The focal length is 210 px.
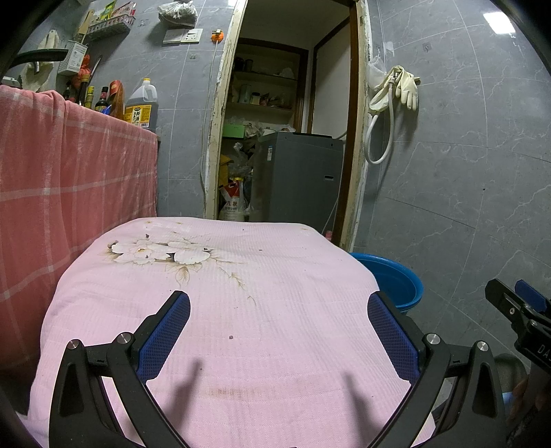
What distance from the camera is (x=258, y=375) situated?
0.122m

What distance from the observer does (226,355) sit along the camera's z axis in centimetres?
13.4

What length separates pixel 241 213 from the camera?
6.025ft

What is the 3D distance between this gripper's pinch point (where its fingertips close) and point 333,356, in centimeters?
8.0

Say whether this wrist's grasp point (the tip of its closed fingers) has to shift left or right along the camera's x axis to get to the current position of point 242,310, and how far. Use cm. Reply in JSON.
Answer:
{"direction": "left", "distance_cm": 3.1}

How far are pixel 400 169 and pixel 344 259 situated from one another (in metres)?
0.805

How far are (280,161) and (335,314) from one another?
1158 millimetres

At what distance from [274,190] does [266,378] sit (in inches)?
47.94

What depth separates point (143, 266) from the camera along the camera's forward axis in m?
0.226

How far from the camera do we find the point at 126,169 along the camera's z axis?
0.424 meters

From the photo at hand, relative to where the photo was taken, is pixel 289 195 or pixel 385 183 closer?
pixel 385 183

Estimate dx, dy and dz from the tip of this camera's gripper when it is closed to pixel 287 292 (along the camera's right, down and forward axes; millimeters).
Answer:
(11, 30, 94)

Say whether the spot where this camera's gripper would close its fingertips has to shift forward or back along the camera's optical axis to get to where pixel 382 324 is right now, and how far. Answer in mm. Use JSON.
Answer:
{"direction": "back", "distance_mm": 42}

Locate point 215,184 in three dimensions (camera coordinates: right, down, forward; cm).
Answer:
(-26.0, -20.2, 85.4)

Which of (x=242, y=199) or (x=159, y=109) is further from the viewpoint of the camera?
(x=242, y=199)

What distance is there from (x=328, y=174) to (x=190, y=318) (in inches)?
53.53

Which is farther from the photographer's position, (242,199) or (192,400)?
(242,199)

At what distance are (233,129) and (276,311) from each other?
6.357ft

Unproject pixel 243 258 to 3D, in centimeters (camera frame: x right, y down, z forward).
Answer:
(-4.5, 3.5, 27.7)

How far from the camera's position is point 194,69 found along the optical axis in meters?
0.639

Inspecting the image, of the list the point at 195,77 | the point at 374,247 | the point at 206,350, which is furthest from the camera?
the point at 374,247

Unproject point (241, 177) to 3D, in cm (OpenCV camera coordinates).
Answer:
(-32.0, -49.0, 183.7)

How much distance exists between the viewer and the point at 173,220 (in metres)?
0.427

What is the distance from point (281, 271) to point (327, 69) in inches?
79.69

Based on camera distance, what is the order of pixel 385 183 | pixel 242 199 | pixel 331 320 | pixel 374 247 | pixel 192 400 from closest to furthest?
pixel 192 400, pixel 331 320, pixel 385 183, pixel 374 247, pixel 242 199

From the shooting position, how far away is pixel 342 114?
135.9 centimetres

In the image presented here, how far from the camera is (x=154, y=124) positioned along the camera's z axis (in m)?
0.654
